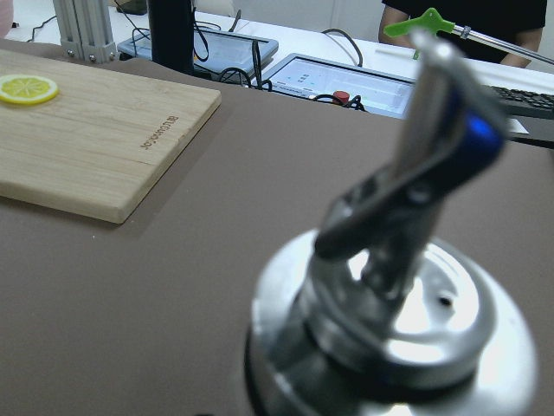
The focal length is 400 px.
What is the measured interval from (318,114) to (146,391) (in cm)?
37.6

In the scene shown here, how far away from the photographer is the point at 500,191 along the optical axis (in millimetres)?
407

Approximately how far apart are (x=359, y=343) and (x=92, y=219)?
24.2cm

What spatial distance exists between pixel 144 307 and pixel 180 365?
0.049 m

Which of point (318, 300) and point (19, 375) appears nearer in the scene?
point (318, 300)

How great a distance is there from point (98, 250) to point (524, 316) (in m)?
0.312

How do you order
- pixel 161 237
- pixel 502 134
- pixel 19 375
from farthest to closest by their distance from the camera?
pixel 161 237
pixel 19 375
pixel 502 134

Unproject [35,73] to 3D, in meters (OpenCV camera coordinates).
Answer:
(-0.291, -0.160, 0.479)

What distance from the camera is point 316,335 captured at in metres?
0.180

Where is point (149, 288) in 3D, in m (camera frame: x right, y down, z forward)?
(-0.088, 0.056, 0.273)

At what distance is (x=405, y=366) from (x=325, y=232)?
6.4cm

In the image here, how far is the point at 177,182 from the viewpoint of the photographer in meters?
0.368

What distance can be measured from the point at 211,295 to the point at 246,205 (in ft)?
0.328

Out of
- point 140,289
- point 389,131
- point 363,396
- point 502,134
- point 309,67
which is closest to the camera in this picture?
point 502,134

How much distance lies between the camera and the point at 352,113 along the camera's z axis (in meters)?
0.516

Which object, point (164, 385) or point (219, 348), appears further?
point (219, 348)

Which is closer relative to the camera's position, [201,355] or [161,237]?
[201,355]

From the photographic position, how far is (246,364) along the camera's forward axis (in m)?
0.220

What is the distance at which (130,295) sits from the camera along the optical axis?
0.878 feet

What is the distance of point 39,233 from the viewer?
303 mm

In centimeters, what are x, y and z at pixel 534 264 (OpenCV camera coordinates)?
(21.0, 4.8, 32.7)

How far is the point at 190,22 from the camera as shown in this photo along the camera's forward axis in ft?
2.165

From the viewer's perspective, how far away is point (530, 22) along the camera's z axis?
1264 mm
